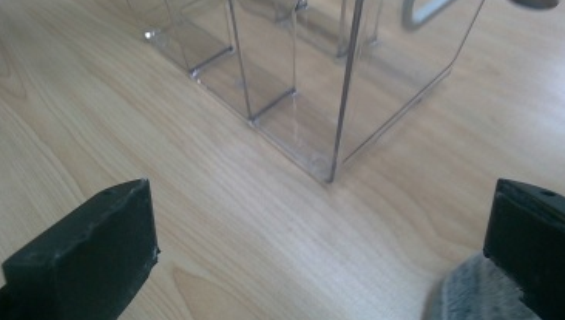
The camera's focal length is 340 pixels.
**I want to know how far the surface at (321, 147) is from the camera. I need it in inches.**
9.5 inches

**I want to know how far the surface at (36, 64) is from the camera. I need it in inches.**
12.3 inches

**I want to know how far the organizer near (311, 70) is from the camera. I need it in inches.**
11.4 inches

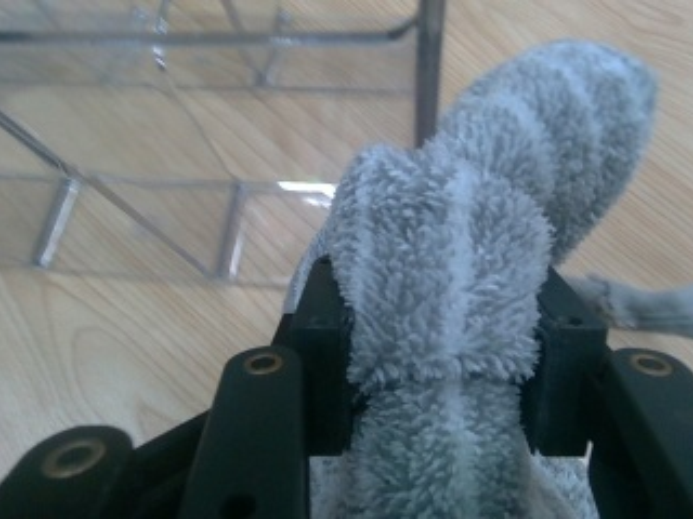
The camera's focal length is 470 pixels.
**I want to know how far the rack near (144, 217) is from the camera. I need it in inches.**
8.2 inches

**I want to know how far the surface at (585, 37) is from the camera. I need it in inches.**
8.4 inches

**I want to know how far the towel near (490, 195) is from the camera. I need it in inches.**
3.2 inches

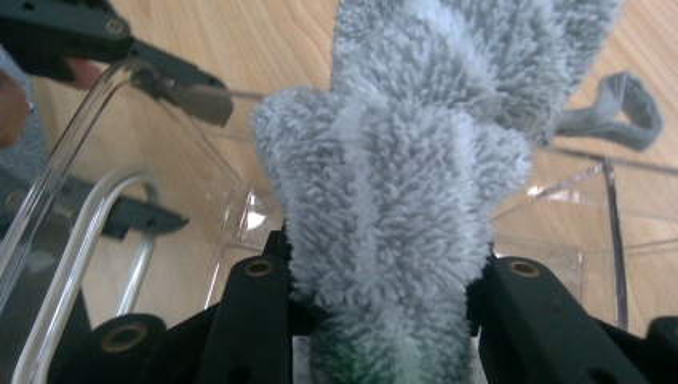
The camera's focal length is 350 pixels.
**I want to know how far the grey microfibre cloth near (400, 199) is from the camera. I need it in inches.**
2.7 inches

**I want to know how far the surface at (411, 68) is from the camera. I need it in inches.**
2.6 inches

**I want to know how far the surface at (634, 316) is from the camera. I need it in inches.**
8.6 inches

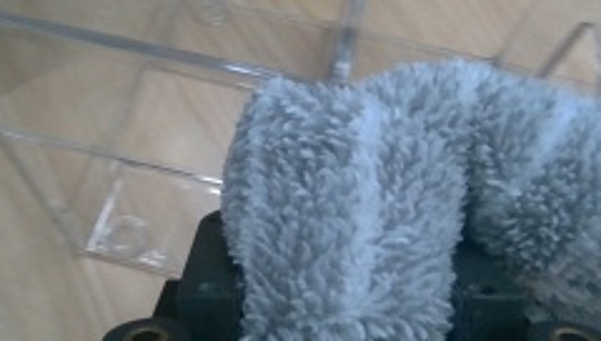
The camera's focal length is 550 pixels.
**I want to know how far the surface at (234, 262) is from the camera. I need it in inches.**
3.2 inches

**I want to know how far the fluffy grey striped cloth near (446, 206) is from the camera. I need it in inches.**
3.2 inches

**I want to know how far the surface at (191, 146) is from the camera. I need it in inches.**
9.1 inches

